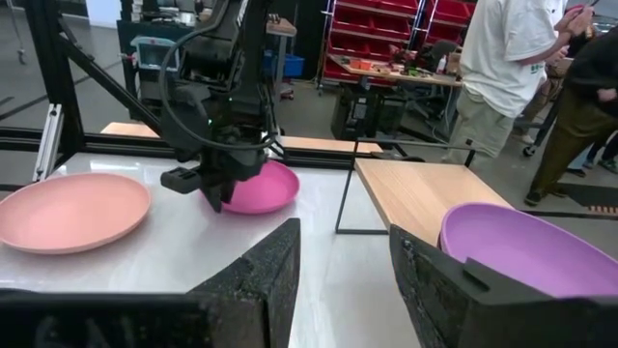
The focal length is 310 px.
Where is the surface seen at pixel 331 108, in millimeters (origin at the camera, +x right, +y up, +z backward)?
(268, 832, -3860)

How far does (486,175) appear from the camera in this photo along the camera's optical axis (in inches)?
113.93

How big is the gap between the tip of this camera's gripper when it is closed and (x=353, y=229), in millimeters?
467

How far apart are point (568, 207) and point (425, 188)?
116.77 inches

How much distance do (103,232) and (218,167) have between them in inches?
7.80

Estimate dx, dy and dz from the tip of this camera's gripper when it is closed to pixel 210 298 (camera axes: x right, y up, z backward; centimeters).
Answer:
(-2.3, 0.3, 7.1)

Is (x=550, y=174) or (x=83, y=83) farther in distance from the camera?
(x=83, y=83)

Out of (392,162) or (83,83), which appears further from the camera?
(83,83)

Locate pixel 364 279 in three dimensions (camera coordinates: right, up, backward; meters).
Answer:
(0.081, -0.154, -0.465)

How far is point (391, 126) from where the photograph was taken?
3036 mm

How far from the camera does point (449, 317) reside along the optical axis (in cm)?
6.6

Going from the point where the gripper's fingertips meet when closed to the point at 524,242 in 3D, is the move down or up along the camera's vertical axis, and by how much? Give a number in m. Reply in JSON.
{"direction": "down", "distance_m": 0.046}

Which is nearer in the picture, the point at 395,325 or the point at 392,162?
the point at 395,325

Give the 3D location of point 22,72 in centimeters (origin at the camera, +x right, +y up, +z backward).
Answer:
(-291.6, 104.7, -314.0)

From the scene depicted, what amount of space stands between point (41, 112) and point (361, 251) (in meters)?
3.137

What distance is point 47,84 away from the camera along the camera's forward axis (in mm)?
569

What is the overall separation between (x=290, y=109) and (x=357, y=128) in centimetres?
97.4

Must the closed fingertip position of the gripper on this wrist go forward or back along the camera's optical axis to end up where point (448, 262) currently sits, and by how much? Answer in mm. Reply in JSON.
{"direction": "back", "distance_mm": 36}

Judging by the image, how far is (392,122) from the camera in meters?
3.015

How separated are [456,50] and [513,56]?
250.5 cm

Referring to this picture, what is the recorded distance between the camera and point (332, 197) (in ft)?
2.114

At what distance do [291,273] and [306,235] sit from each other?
45.2 centimetres

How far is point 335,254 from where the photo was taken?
0.503m

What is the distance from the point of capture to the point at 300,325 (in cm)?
38.5

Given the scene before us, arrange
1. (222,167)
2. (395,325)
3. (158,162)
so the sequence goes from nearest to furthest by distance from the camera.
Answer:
(395,325)
(222,167)
(158,162)

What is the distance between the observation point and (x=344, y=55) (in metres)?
3.622

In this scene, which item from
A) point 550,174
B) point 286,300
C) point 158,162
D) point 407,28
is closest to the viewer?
point 286,300
